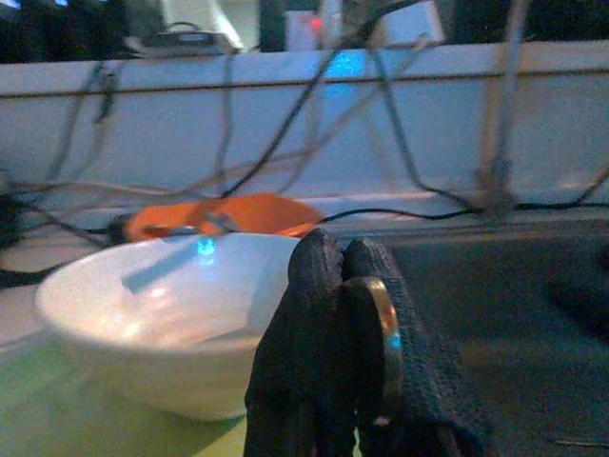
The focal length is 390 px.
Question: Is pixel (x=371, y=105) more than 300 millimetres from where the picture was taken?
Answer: Yes.

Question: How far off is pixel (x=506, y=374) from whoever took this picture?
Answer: 489 millimetres.

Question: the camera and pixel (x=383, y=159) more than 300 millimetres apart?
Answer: Yes.

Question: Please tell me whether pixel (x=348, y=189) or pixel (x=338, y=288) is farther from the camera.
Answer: Pixel (x=348, y=189).

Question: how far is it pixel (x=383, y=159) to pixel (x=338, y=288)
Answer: 489 millimetres.

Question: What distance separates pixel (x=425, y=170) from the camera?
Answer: 539 millimetres.

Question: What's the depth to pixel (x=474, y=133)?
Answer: 522 millimetres.

